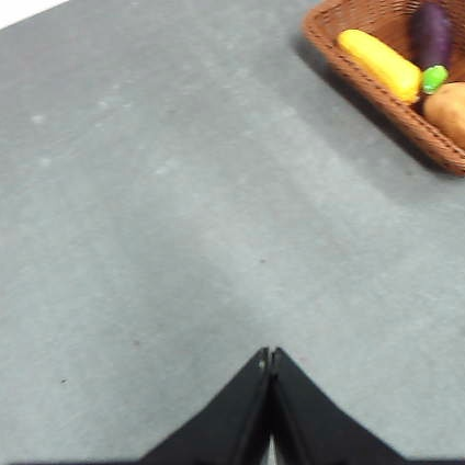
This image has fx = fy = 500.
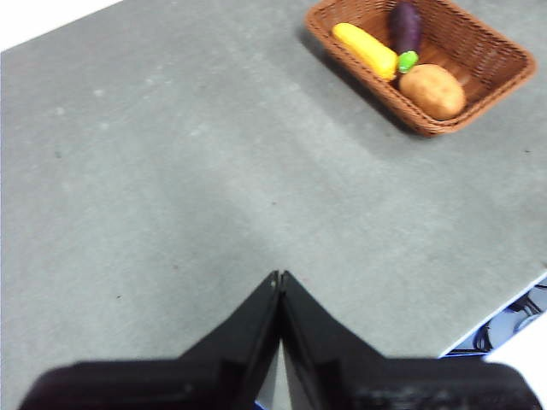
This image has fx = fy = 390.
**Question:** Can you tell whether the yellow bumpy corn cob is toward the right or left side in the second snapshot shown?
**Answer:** Right.

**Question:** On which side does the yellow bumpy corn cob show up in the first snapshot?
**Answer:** Right.

